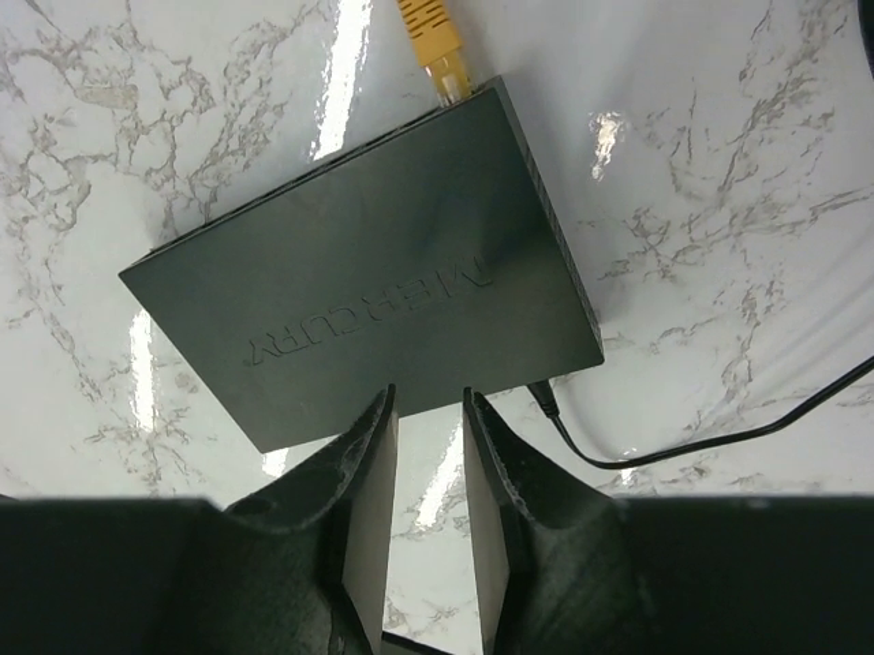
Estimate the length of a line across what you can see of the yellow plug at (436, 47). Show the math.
Physical size ≈ 1.3 cm
Edge pixels: (417, 54), (459, 39)
Size in the image = √((459 - 417)² + (54 - 39)²) = 45 px
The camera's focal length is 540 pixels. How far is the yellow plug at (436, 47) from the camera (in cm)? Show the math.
Distance from the camera = focal length × physical size / size in the image = 540 × 1.3 / 45 = 15.6 cm
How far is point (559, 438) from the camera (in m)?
0.244
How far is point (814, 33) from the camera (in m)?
0.147
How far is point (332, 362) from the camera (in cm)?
21.0
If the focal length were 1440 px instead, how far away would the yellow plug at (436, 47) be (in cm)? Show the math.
Distance from the camera = focal length × physical size / size in the image = 1440 × 1.3 / 45 = 41.6 cm
